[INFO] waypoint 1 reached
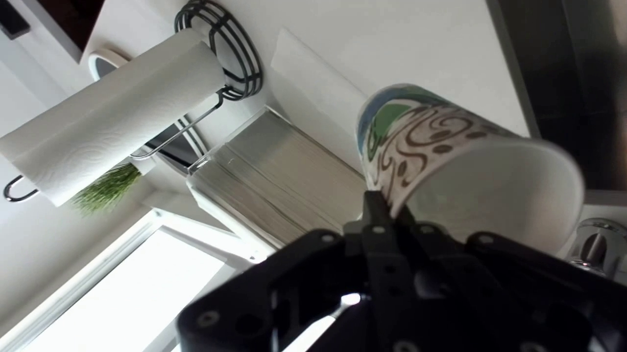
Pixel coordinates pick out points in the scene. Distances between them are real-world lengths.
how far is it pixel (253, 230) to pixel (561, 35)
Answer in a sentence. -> As the crow flies, pixel (253, 230) to pixel (561, 35) is 44.6 centimetres.
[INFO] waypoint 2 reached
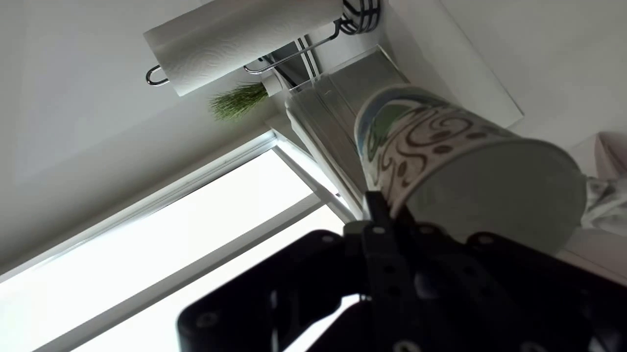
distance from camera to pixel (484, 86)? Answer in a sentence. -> Looking through the camera, pixel (484, 86) is about 41.9 centimetres away.
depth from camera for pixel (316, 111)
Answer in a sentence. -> Seen from the camera, pixel (316, 111) lies at a depth of 57.8 centimetres.
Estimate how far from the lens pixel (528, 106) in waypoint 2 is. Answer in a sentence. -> The estimated depth of pixel (528, 106) in waypoint 2 from the camera is 37.6 centimetres.
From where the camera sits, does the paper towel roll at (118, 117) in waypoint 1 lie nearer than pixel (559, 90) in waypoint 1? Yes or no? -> No
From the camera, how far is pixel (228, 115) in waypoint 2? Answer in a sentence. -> The depth at pixel (228, 115) in waypoint 2 is 173.0 centimetres.
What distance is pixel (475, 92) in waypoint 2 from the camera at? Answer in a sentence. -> Judging by eye, pixel (475, 92) in waypoint 2 is 43.7 centimetres from the camera.
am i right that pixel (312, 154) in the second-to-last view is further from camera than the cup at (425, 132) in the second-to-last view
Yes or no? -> Yes
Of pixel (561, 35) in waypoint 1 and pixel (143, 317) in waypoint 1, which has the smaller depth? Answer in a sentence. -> Depth-wise, of pixel (561, 35) in waypoint 1 and pixel (143, 317) in waypoint 1, the nearer is pixel (561, 35) in waypoint 1.
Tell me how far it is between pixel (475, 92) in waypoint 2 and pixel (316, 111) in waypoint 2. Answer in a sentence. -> The segment joining pixel (475, 92) in waypoint 2 and pixel (316, 111) in waypoint 2 has a length of 24.0 centimetres.
